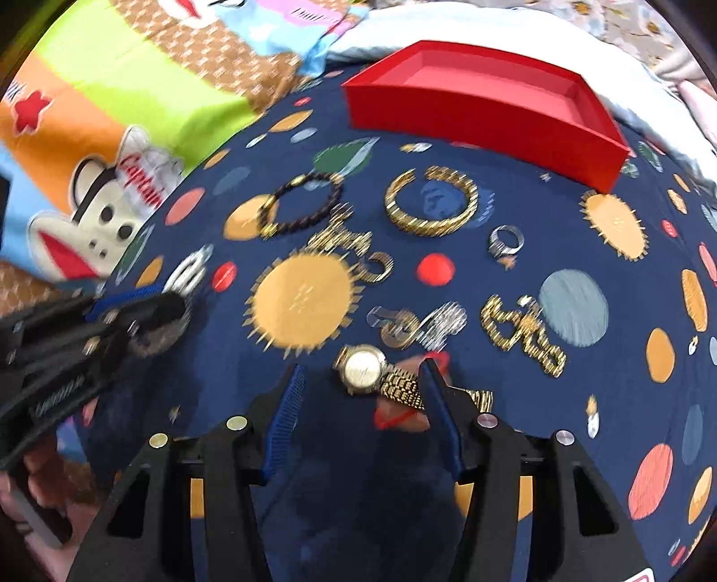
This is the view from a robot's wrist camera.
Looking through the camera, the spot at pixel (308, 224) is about 7.2 in away.
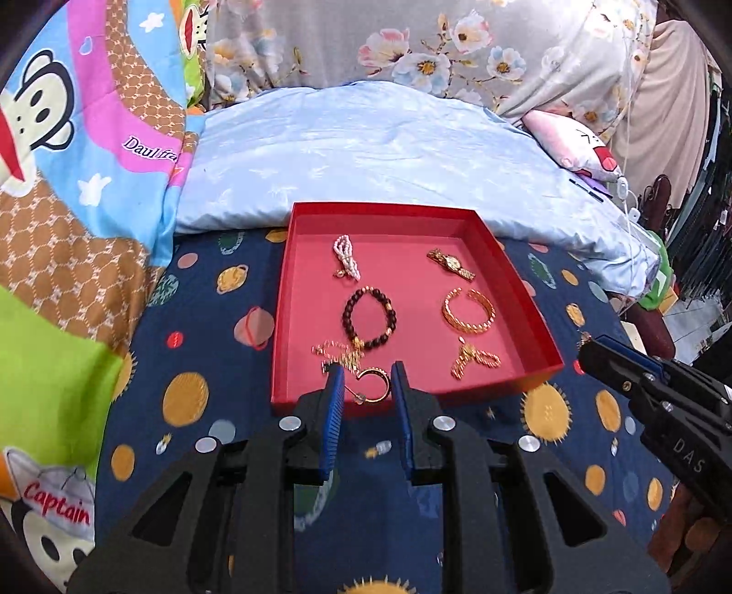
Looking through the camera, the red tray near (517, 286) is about 10.7 in away.
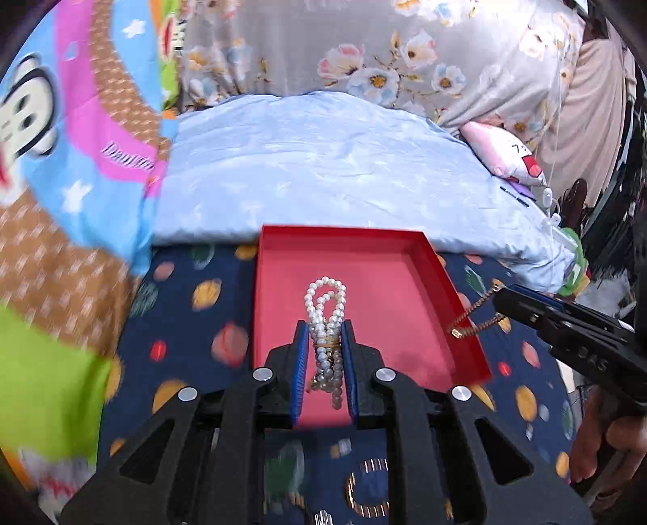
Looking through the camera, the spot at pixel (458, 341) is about 10.5 in away.
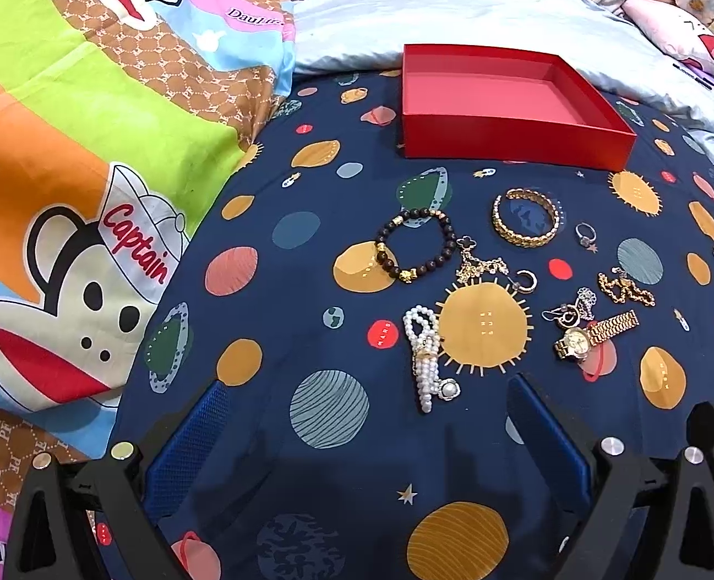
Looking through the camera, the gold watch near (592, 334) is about 7.3 in away.
